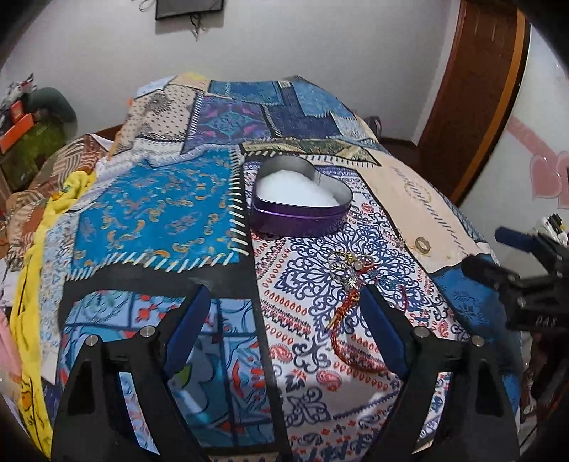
[request] Compared with the spot at pixel (413, 307), is the spot at pixel (228, 85) farther from the camera?
(A) No
(B) Yes
[reply] (B)
[request] which is nearer, the spot at pixel (446, 108) or the spot at pixel (269, 326)
(A) the spot at pixel (446, 108)
(B) the spot at pixel (269, 326)
[reply] (B)
[request] Distance from camera: which is greater, the spot at pixel (460, 293) or the spot at pixel (173, 107)?
(A) the spot at pixel (460, 293)
(B) the spot at pixel (173, 107)
[reply] (B)
[request] What's the camera's distance to the spot at pixel (340, 329)?
(A) 76 millimetres
(B) 142 millimetres
[reply] (B)
